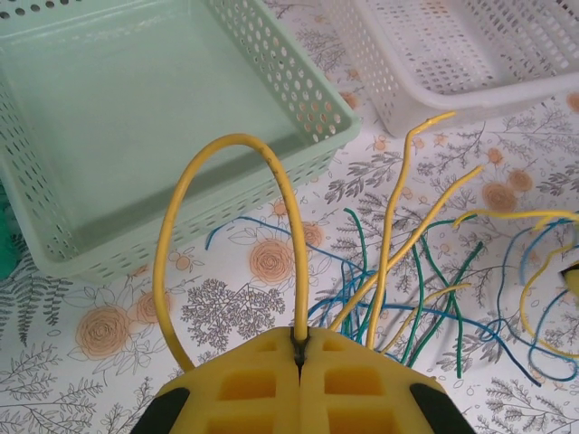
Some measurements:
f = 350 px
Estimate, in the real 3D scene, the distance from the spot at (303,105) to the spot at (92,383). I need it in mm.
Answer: approximately 300 mm
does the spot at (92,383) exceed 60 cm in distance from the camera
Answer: no
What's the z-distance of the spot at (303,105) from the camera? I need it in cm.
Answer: approximately 34.9 cm
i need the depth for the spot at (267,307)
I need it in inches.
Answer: approximately 12.0 in
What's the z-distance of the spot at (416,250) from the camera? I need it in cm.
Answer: approximately 34.5 cm
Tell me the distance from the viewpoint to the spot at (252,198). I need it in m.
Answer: approximately 0.305 m
